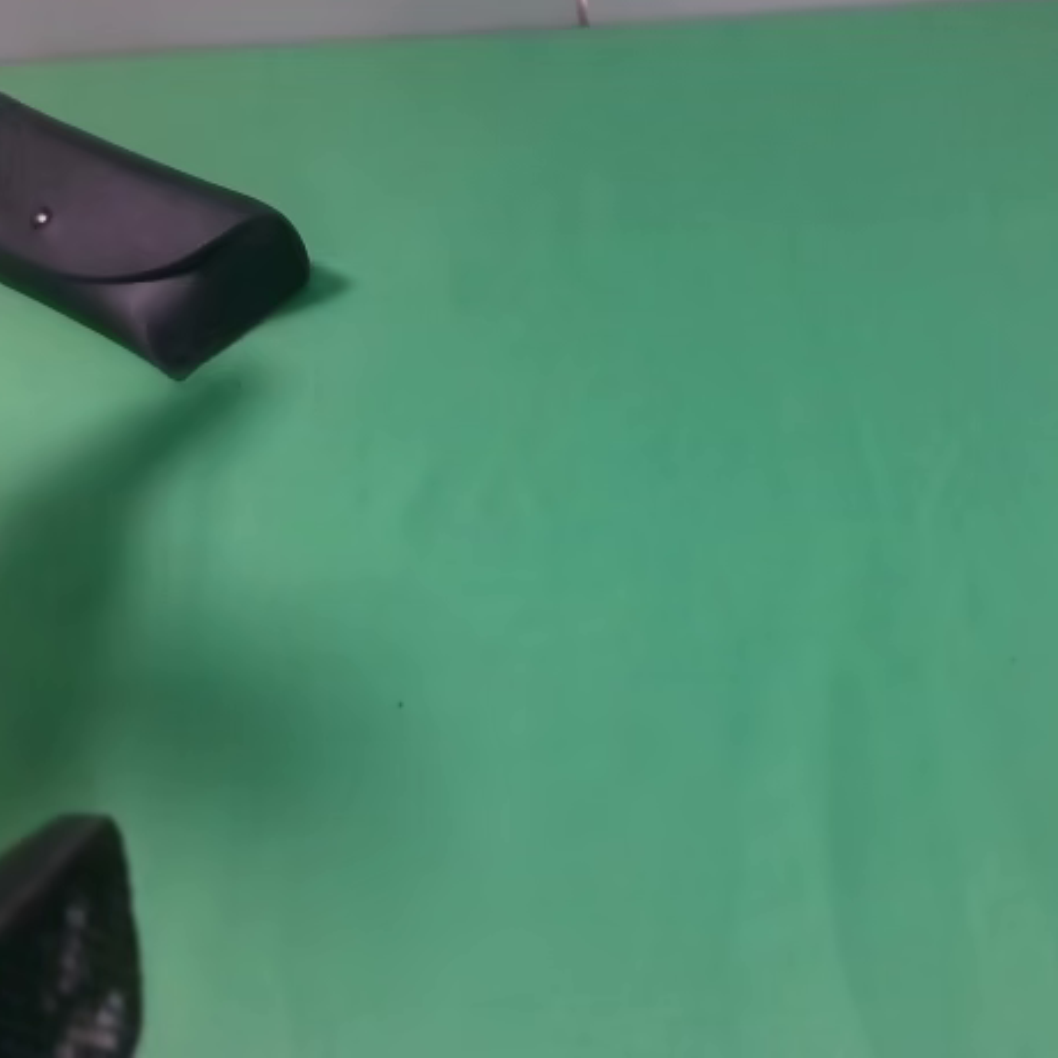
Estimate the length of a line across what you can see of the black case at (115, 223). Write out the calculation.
Real size ≈ 7.0 cm
Opposite edges: (69, 316), (148, 158)
Apparent size = √((148 − 69)² + (316 − 158)²) = 177 px
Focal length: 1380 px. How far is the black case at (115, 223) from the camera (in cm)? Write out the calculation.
Distance from the camera = focal length × real size / apparent size = 1380 × 7.0 / 177 = 54.6 cm
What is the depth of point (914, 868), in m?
0.370
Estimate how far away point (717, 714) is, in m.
0.408
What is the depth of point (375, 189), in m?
0.597
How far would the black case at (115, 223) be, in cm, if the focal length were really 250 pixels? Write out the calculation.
Distance from the camera = focal length × real size / apparent size = 250 × 7.0 / 177 = 9.9 cm
